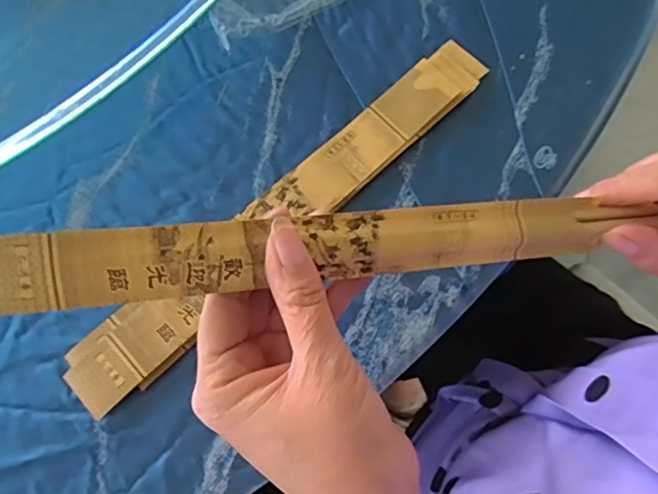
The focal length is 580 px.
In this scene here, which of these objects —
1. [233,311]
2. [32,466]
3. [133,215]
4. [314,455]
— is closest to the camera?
[314,455]

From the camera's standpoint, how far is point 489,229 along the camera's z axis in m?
0.25

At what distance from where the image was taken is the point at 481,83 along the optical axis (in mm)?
344

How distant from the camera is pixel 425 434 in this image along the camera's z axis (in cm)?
46.2

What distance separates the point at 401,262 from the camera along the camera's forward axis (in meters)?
0.24

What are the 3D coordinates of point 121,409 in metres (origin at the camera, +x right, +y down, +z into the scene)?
(-0.107, 0.084, 0.293)

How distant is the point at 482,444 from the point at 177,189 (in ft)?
0.76

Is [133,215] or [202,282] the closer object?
[202,282]

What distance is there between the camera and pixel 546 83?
34.6 centimetres

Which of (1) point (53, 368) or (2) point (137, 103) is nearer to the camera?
(1) point (53, 368)

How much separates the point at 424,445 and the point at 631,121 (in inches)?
18.43

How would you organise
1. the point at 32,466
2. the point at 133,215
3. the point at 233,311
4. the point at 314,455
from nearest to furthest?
the point at 314,455 < the point at 233,311 < the point at 32,466 < the point at 133,215

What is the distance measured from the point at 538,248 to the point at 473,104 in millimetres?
120

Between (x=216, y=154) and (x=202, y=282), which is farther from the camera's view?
(x=216, y=154)

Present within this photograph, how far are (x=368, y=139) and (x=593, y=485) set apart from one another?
0.661 ft

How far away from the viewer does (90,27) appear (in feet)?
1.14

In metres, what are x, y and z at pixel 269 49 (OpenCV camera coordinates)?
(-0.037, -0.121, 0.354)

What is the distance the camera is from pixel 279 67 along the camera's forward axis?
350 mm

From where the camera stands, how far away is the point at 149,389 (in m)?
0.29

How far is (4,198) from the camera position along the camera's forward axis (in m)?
0.33

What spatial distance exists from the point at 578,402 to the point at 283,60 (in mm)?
255

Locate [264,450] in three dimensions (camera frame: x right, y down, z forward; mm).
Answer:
(-24, 76, 215)

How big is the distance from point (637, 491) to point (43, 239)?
0.802 feet
